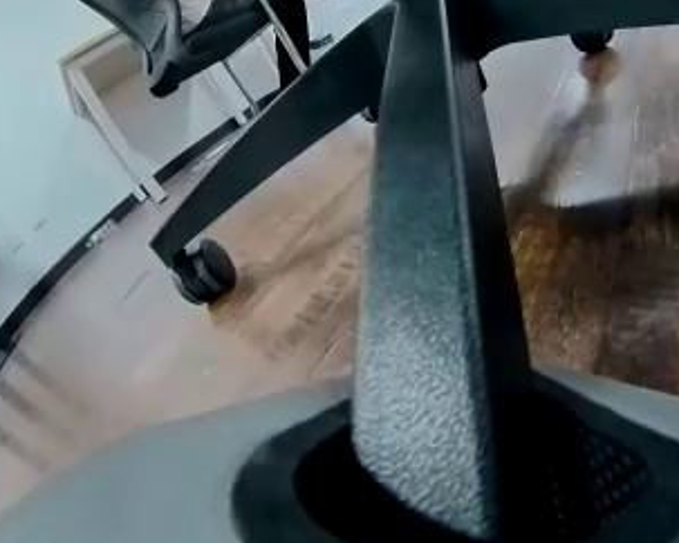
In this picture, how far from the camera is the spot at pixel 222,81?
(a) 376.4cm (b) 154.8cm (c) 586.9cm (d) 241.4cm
d
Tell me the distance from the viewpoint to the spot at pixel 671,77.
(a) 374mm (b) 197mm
b
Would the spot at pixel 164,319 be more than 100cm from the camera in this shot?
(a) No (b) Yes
a
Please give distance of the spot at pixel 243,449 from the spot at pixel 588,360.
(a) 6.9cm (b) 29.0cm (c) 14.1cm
c
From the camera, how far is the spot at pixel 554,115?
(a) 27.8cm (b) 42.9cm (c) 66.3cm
a
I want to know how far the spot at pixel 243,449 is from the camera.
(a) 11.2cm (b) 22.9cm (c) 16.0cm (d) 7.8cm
d
